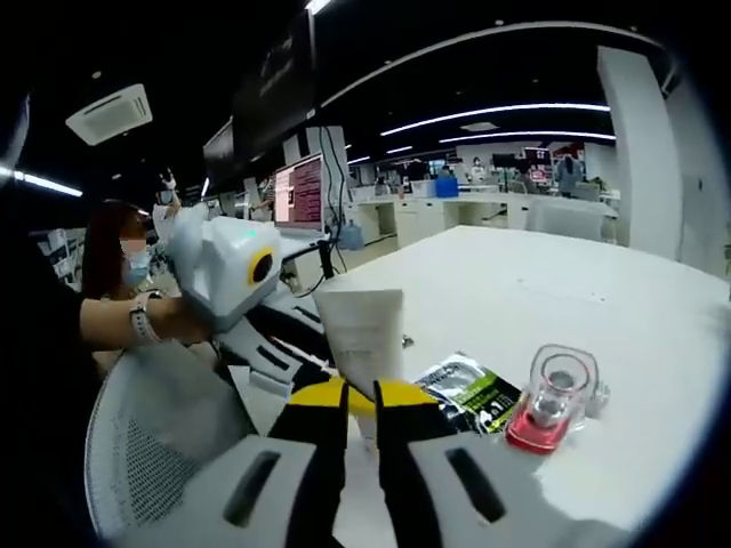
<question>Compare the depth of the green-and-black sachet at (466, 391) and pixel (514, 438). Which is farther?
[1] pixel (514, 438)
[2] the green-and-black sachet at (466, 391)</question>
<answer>2</answer>
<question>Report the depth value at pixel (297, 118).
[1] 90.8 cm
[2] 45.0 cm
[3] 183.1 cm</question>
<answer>2</answer>
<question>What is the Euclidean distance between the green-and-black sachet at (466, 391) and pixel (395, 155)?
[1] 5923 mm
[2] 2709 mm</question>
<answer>1</answer>
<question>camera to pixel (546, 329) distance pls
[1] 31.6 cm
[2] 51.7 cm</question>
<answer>1</answer>
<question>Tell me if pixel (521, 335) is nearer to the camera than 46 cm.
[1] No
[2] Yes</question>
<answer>2</answer>
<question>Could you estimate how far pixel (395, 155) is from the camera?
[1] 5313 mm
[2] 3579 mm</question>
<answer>1</answer>
